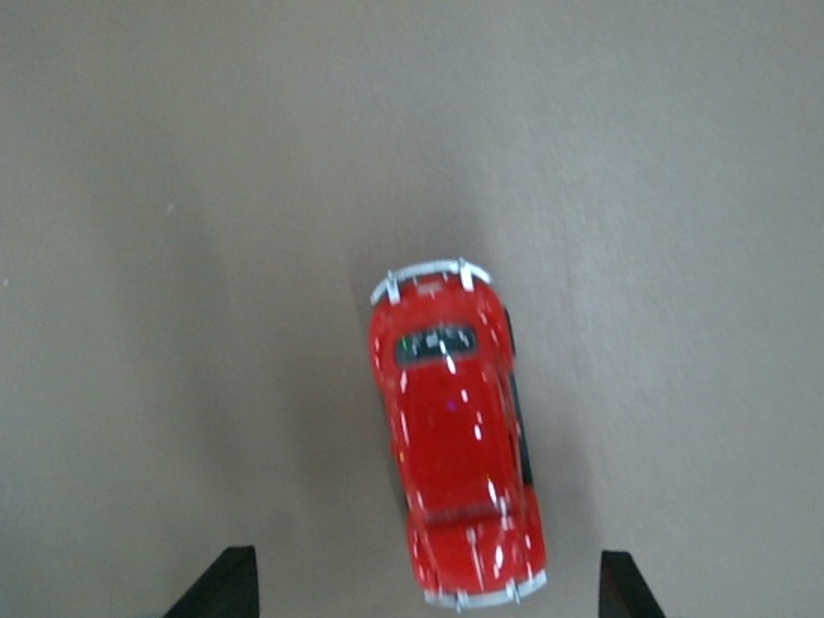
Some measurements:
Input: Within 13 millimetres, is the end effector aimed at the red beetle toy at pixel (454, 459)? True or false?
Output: False.
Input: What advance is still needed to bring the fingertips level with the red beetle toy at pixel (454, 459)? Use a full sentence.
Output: The approach depth from the fingertips to the red beetle toy at pixel (454, 459) is about 14 millimetres.
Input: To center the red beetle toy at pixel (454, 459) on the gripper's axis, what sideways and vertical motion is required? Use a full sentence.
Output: Aligning the claw with the red beetle toy at pixel (454, 459) in the gripper's frame takes 6 millimetres right and 27 millimetres up.
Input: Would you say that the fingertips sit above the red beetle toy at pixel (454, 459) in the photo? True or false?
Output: False.
